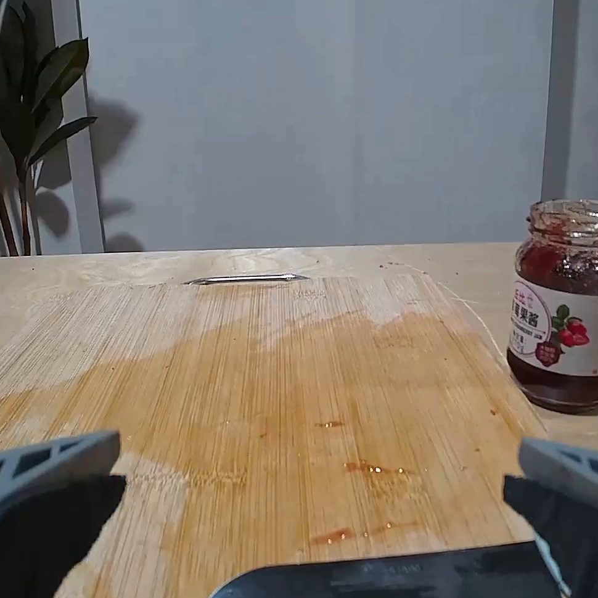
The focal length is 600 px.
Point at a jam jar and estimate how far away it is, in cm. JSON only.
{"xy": [580, 259], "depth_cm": 25.3}
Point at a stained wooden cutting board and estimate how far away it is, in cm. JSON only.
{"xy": [322, 417], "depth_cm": 24.3}
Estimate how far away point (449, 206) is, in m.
1.666
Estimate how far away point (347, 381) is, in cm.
27.0
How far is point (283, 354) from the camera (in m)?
0.295
